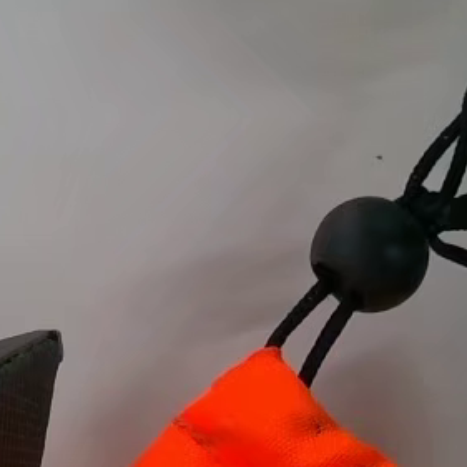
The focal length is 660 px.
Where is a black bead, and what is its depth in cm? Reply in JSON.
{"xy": [368, 246], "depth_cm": 9.8}
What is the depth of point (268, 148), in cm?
13.6
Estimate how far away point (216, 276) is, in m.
0.124
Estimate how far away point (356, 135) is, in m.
0.137
